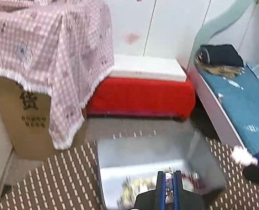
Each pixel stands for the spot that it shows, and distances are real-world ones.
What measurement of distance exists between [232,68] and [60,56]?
1174 mm

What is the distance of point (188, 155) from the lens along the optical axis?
0.937ft

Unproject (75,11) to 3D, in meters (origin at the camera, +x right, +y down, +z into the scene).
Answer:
(-0.242, -0.392, 0.729)

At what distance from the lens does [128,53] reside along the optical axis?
1.531m

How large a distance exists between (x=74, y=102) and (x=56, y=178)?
565 millimetres

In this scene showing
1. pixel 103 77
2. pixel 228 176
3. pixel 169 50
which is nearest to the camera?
pixel 228 176

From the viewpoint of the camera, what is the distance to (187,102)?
1373mm

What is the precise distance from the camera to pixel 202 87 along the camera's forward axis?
126.3 cm

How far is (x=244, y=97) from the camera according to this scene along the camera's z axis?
1080 millimetres

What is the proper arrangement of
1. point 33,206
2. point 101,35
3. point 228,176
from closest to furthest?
point 33,206 < point 228,176 < point 101,35

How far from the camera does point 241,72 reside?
55.35 inches

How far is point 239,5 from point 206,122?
1034 millimetres

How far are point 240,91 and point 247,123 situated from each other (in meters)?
0.361

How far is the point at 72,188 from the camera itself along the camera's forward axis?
0.812ft

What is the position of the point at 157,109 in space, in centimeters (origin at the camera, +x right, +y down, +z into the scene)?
(20.6, 2.9, 140.1)

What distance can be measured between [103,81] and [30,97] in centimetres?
51.4

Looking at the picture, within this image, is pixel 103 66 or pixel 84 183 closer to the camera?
pixel 84 183

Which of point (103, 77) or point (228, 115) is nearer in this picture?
point (228, 115)

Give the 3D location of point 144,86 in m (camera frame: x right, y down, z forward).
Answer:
(0.095, -0.125, 1.285)

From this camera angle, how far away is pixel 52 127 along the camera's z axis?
75.9cm

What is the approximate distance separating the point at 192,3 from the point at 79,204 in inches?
58.33

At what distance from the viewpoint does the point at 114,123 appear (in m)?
1.441

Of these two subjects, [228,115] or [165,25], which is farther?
[165,25]
